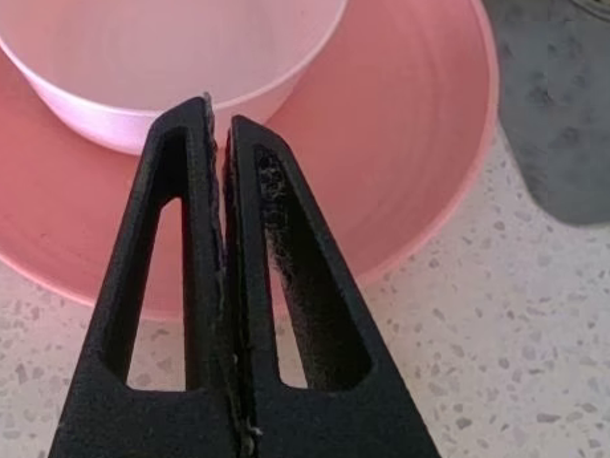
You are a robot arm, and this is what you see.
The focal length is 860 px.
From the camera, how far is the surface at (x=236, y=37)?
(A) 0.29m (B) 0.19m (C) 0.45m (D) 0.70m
(A)
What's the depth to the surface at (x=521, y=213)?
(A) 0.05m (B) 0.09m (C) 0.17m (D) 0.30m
(D)
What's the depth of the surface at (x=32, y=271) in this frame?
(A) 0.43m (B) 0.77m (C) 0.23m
(C)
